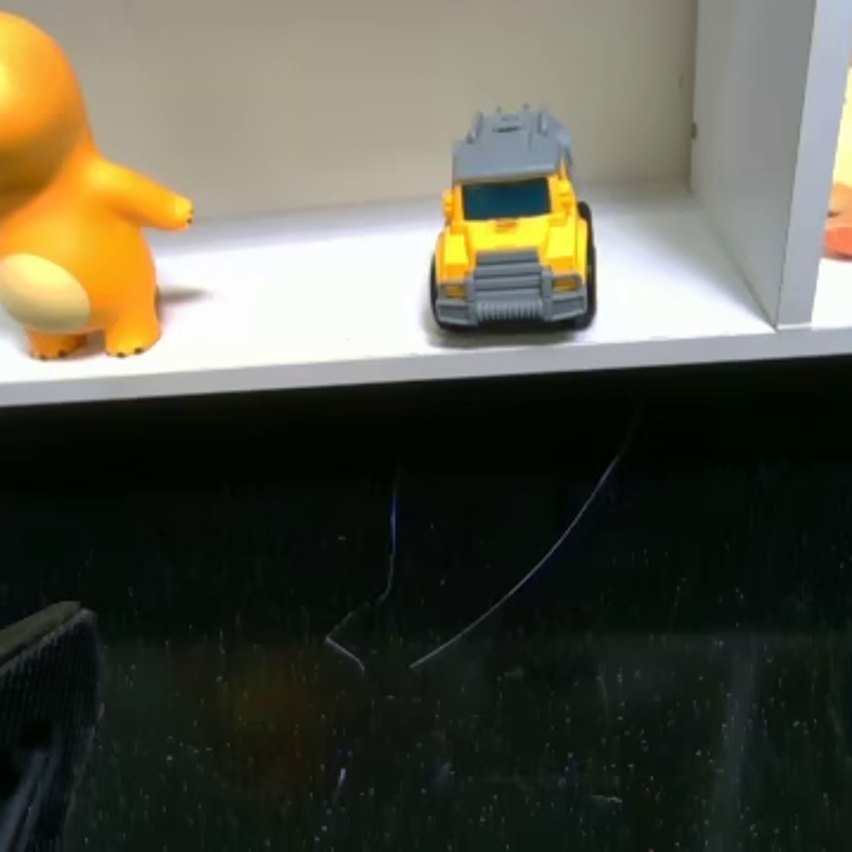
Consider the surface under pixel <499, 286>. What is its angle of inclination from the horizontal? 61°.
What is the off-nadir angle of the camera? 56°.
